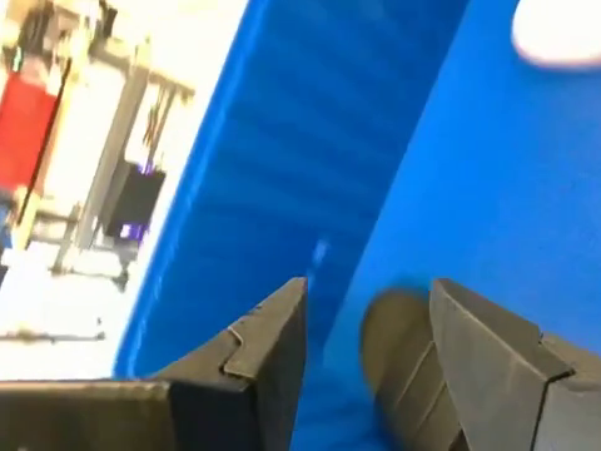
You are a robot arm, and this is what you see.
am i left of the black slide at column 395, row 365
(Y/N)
Y
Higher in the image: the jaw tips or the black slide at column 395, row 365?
the jaw tips
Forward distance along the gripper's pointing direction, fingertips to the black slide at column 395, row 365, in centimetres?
17.5
